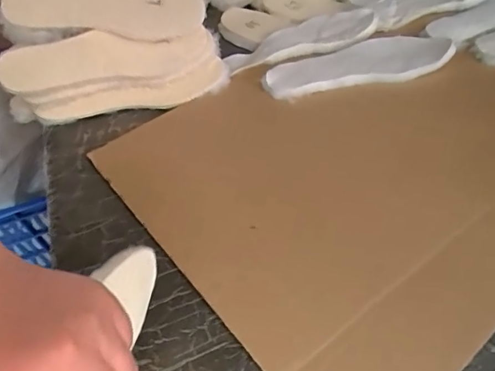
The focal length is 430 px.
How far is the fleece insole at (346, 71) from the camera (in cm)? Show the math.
Edge pixels: (262, 79), (455, 49)
Physical size ≈ 30.0 cm
Size in the image = √((455 − 262)² + (79 − 49)²) = 195 px
Distance = focal length × physical size / size in the image = 430 × 30.0 / 195 = 66.2 cm
